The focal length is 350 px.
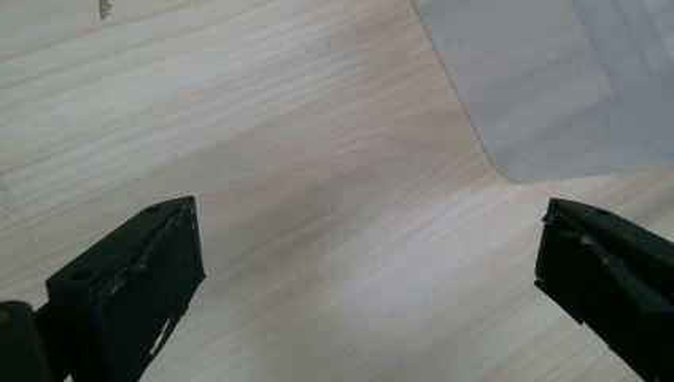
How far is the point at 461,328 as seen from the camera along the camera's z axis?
0.657 feet

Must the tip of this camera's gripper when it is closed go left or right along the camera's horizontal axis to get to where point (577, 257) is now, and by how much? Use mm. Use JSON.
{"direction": "right", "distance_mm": 44}

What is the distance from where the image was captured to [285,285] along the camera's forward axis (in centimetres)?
18.4

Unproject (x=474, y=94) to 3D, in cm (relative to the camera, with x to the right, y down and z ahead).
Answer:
(8.0, -5.6, 20.0)

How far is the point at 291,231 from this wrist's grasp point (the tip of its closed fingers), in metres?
0.082

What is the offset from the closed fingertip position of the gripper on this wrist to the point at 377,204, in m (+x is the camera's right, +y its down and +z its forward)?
(0.013, 0.000, 0.083)

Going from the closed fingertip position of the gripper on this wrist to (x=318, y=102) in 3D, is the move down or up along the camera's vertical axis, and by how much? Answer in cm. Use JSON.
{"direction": "up", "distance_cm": 5.8}

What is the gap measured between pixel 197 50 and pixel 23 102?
87 millimetres

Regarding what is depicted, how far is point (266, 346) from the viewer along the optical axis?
18.0cm

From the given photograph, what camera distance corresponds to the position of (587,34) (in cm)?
12.4

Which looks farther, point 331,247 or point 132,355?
point 331,247

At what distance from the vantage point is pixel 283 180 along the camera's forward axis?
0.617 feet

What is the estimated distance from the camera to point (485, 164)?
0.212m

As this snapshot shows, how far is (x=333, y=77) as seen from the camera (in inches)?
7.81

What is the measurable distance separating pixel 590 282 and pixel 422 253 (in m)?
0.128

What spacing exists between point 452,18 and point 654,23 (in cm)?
10.2

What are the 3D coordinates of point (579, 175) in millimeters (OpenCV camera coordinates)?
(118, -8, 167)

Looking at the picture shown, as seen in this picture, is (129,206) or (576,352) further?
(576,352)

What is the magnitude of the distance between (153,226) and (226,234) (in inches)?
4.29

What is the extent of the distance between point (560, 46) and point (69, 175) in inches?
9.04

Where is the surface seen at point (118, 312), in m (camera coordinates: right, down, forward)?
(-0.039, 0.022, 0.061)

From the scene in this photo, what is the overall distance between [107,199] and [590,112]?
0.731ft

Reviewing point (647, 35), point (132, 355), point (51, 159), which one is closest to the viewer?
point (132, 355)

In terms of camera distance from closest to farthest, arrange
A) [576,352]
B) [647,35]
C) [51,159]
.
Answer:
[647,35], [51,159], [576,352]

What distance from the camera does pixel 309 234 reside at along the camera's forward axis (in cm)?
18.8

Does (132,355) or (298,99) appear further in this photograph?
(298,99)

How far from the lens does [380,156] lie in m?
0.200
